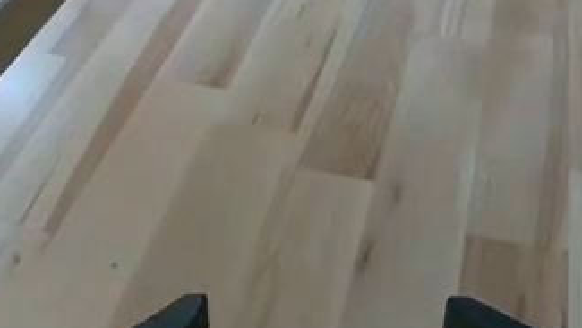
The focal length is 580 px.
What distance separates the spot at (416, 52) from the spot at (362, 235)? Answer in centimeters.
13.3 centimeters

ok so the spot at (385, 312) and the spot at (42, 176), which one is further away from the camera in this shot
The spot at (42, 176)

Does the camera see the spot at (362, 235) at a greater distance than the spot at (126, 126)? Answer yes or no.
No

I'd like the distance from the camera to the spot at (233, 83). Answer in centimeters.
32.4 centimeters

Does the spot at (416, 52) lie beyond 20 centimeters of the camera? Answer yes or no.
Yes

